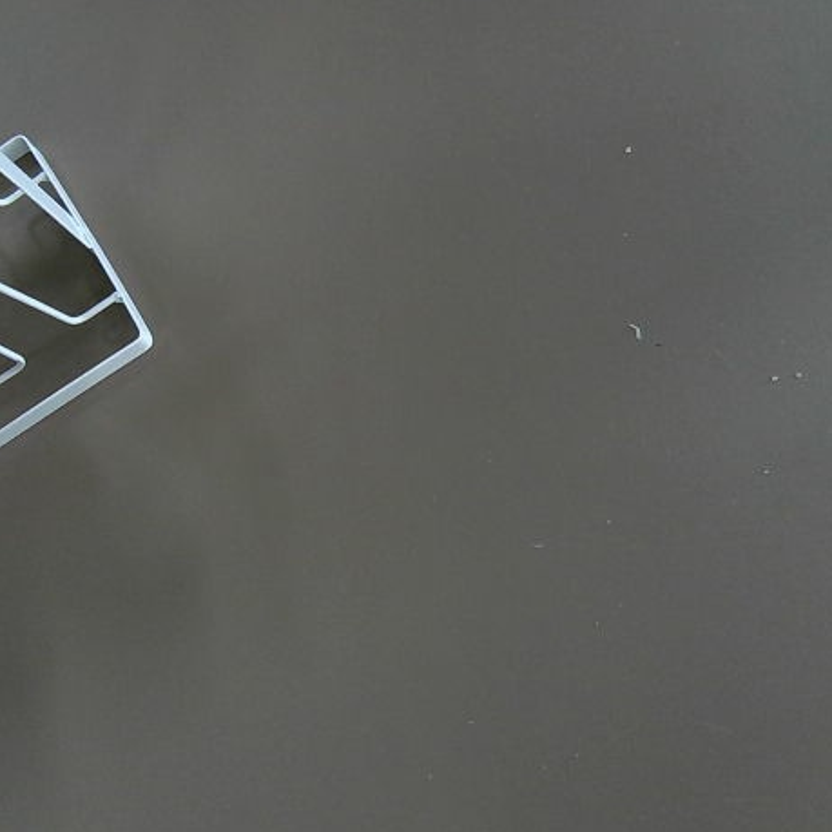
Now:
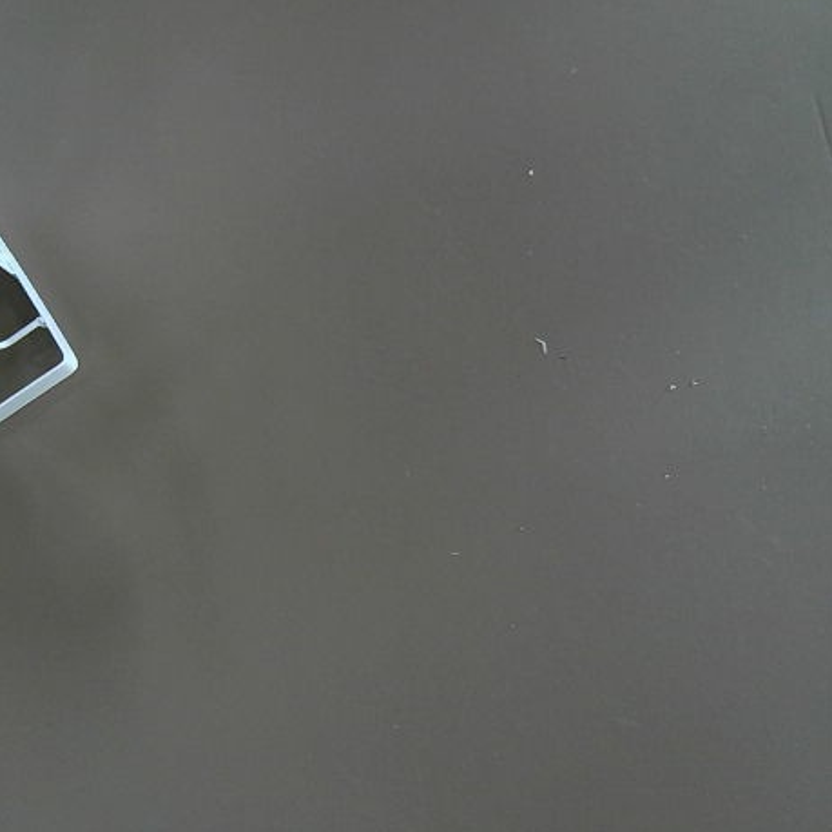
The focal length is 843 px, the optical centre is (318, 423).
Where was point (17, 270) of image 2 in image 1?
[93, 244]
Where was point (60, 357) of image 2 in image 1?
[136, 334]
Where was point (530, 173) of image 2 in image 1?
[627, 150]
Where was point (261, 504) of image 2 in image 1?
[338, 489]
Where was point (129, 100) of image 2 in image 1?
[209, 71]
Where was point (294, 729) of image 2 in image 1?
[367, 720]
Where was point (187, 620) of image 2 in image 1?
[260, 605]
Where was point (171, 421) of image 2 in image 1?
[246, 401]
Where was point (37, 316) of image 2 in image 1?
[113, 291]
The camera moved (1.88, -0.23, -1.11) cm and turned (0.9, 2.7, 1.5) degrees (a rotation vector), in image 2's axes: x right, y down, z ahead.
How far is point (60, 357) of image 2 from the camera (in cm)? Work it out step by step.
Same point in image 1: (136, 334)
Lens distortion: small
Without the rotation = (136, 334) rotated by (-0.9, -2.7, -1.5) degrees = (92, 352)
Shift in x = 92 - 60 = 32 px
Pixels from centre = 92 - 318 = -226 px
Depth = (focal length · move right - pixels from centre · move ahead) / shift = (843 · 1.88 - (-226) · (-1.11)) / 32 = (1584.84 - 250.86) / 32 = 1333.98 / 32 = 41.7 cm
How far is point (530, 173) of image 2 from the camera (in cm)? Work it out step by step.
Same point in image 1: (627, 150)
Lens distortion: small
Without the rotation = (627, 150) rotated by (-0.9, -2.7, -1.5) degrees = (574, 161)
Shift in x = 574 - 530 = 44 px
Pixels from centre = 574 - 318 = 256 px
Depth = (focal length · move right - pixels from centre · move ahead) / shift = (843 · 1.88 - 256 · (-1.11)) / 44 = (1584.84 - (-284.16)) / 44 = 1869 / 44 = 42.5 cm
